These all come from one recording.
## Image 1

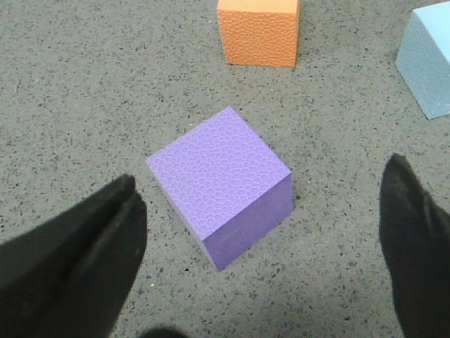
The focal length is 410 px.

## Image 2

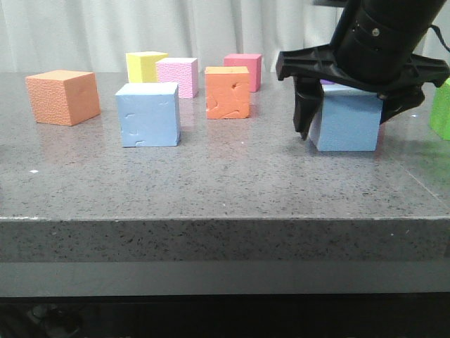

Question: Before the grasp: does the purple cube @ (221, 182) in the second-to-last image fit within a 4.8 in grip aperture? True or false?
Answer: True.

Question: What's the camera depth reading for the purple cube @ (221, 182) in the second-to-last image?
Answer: Roughly 8.9 in.

